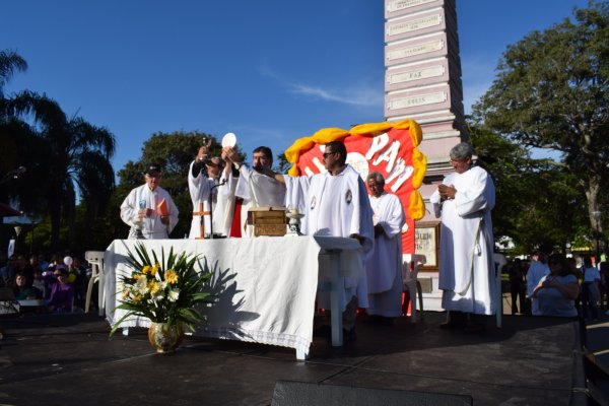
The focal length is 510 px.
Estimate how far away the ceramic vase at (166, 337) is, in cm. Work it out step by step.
Edge pixels: (148, 337), (183, 337)
Actual span ≈ 29.6 cm
Apparent span = 183 − 148 = 35 px
Distance from the camera = focal length × actual span ÷ apparent span = 510 × 29.6 ÷ 35 = 431.3 cm
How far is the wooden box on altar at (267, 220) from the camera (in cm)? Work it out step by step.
Edge pixels: (246, 221), (287, 221)
Actual span ≈ 37.3 cm
Apparent span = 287 − 246 = 41 px
Distance from the camera = focal length × actual span ÷ apparent span = 510 × 37.3 ÷ 41 = 464.0 cm
